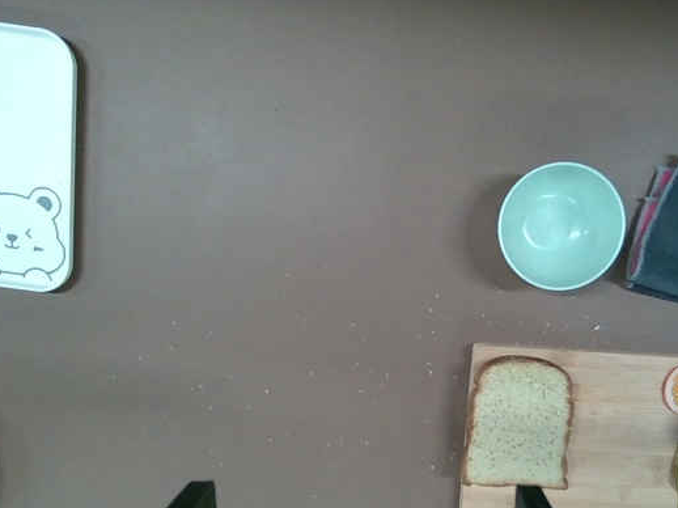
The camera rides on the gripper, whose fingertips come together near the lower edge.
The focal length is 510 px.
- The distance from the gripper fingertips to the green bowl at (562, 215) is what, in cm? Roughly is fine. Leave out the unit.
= 42
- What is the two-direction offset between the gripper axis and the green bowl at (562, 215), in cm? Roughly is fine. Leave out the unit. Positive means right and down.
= [17, -12]
